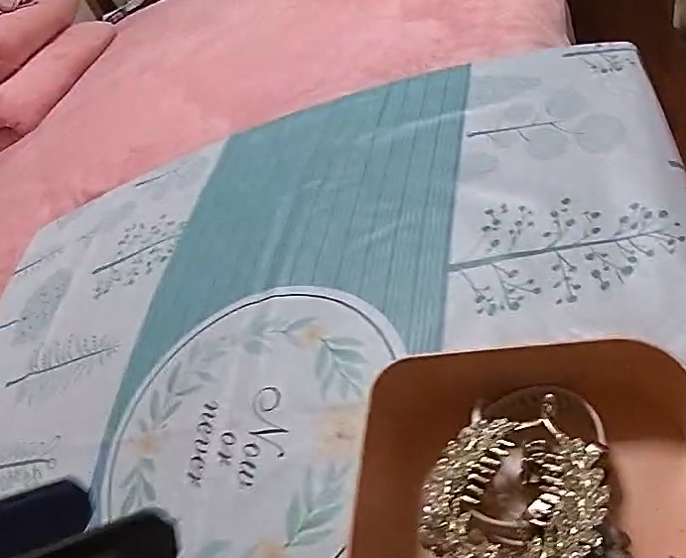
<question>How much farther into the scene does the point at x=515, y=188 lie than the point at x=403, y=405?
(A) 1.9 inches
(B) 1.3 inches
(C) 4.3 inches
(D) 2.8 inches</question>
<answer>(C)</answer>
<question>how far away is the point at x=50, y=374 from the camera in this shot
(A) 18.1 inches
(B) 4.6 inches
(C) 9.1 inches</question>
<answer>(A)</answer>
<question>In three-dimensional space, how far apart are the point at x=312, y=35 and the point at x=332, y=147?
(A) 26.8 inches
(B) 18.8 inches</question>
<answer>(A)</answer>
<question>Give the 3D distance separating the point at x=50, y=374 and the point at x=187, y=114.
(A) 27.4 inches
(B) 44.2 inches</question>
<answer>(A)</answer>
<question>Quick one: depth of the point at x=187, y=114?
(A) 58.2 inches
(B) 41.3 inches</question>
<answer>(B)</answer>
